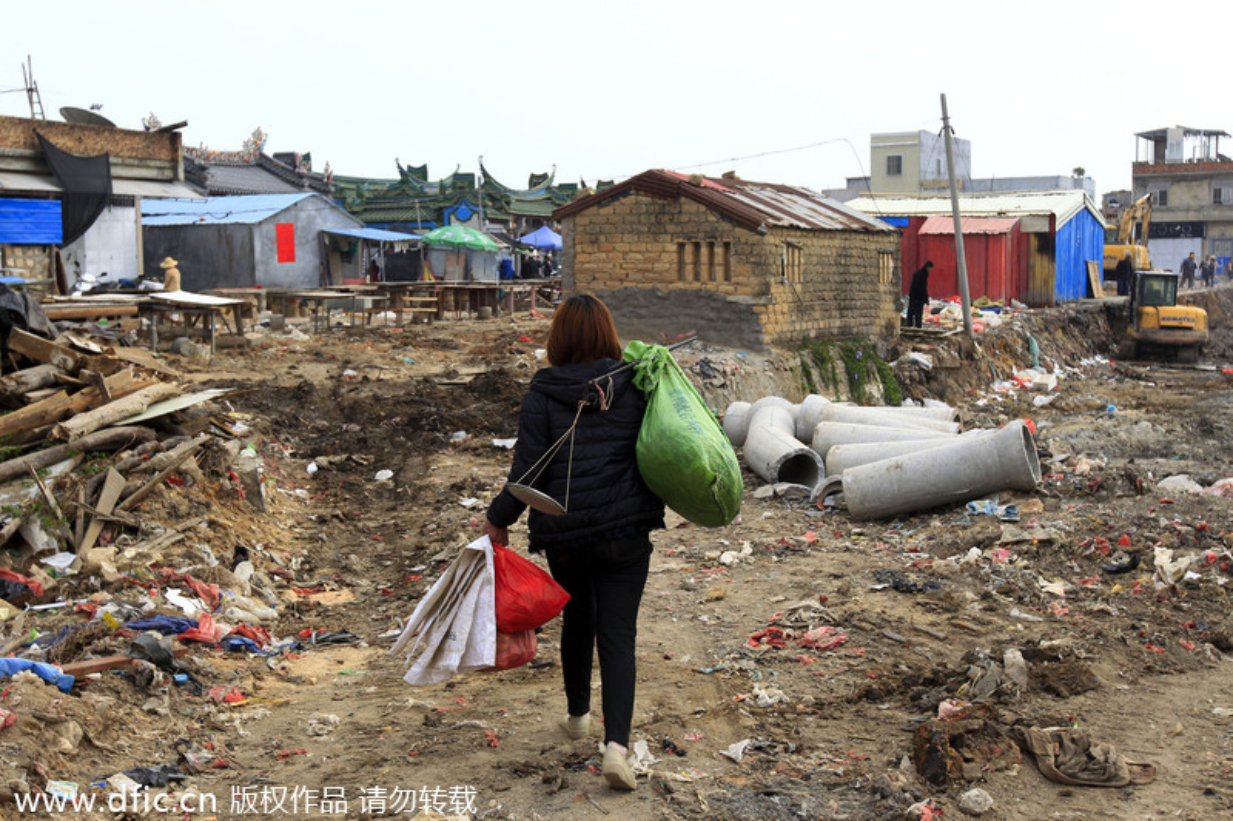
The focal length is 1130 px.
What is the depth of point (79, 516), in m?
6.902
